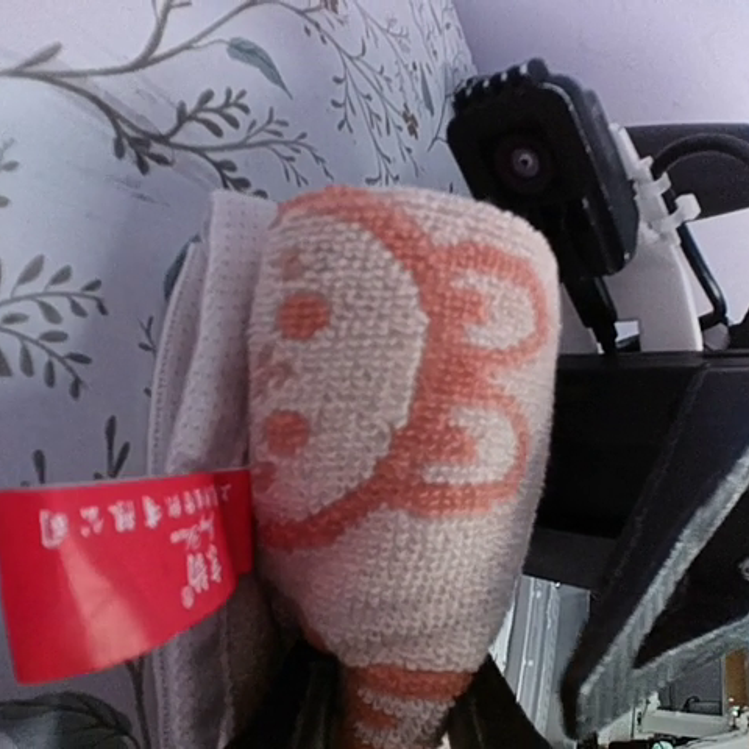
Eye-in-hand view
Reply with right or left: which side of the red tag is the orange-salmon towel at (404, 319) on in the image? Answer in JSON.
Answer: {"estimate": "right"}
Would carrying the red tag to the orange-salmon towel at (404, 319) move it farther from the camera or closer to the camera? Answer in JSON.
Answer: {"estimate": "farther"}
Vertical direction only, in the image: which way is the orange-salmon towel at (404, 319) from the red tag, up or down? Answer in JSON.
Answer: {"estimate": "up"}
